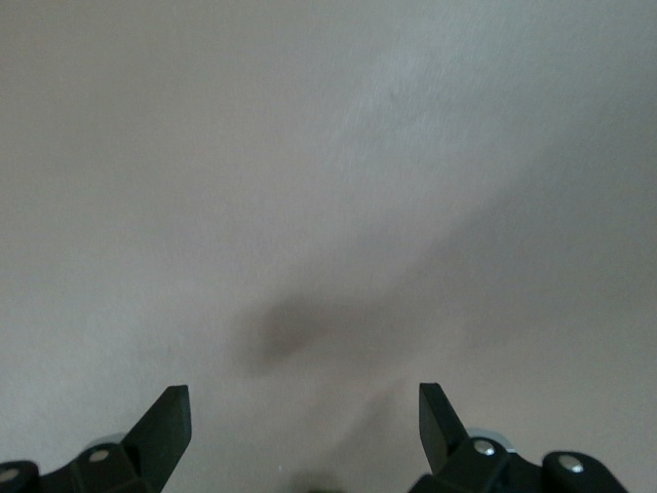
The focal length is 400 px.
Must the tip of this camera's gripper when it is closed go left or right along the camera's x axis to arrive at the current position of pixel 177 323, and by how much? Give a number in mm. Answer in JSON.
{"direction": "left", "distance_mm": 61}

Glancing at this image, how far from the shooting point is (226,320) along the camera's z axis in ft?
0.61

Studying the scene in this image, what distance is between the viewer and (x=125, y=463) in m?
0.10

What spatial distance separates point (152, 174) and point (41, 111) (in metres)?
0.06

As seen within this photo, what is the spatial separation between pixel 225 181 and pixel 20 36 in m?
0.12

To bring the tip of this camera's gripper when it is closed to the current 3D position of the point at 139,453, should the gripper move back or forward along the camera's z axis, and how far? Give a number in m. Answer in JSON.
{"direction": "back", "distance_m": 0.051}

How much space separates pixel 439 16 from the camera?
0.18 meters

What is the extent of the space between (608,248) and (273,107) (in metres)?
0.17

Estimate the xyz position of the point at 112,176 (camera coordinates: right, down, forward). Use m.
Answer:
(-0.102, -0.034, 0.184)

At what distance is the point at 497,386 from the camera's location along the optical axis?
0.18m

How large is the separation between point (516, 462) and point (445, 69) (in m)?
0.16

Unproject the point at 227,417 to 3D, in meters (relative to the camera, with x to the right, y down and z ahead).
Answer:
(-0.049, 0.080, 0.186)

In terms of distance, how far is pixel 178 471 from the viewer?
18.7 cm

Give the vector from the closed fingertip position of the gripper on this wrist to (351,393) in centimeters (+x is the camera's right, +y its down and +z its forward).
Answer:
(2.1, 0.9, 2.2)

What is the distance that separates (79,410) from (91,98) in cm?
14.7

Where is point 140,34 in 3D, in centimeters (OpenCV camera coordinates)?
(-8.9, -10.0, 18.3)

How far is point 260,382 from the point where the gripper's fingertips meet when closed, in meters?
0.03

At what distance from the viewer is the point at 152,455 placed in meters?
0.12

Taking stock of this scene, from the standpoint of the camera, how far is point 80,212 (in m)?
0.18

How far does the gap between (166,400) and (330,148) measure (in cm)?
12.2

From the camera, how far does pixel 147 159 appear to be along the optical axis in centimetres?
18.4

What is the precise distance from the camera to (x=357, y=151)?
0.18 meters
